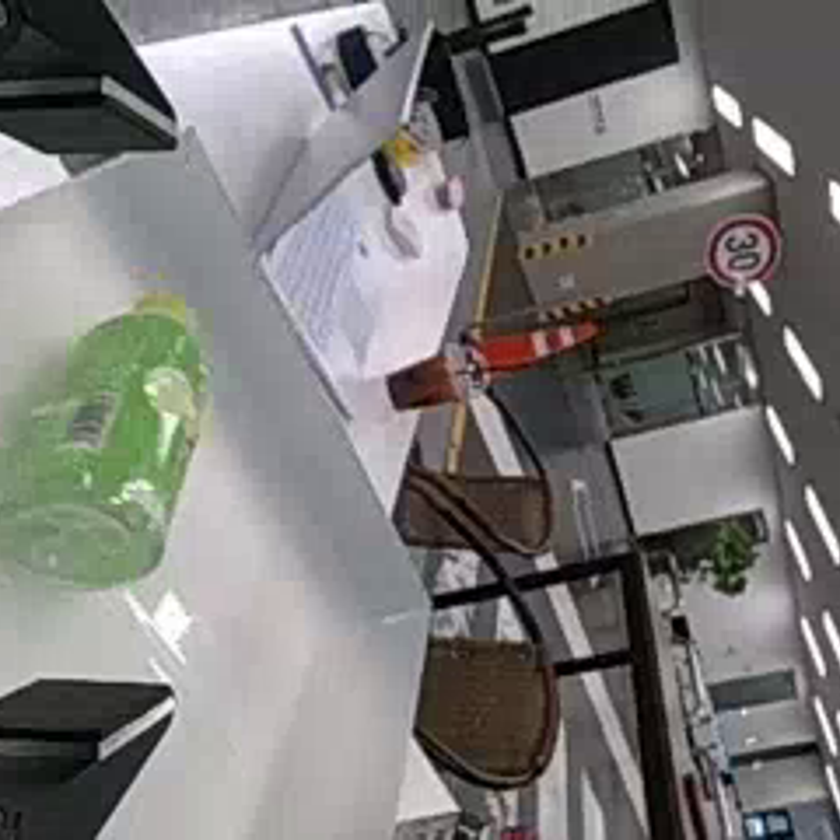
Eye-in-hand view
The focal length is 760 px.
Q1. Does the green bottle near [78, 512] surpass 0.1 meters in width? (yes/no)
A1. no

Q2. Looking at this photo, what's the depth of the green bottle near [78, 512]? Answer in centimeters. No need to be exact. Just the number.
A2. 28

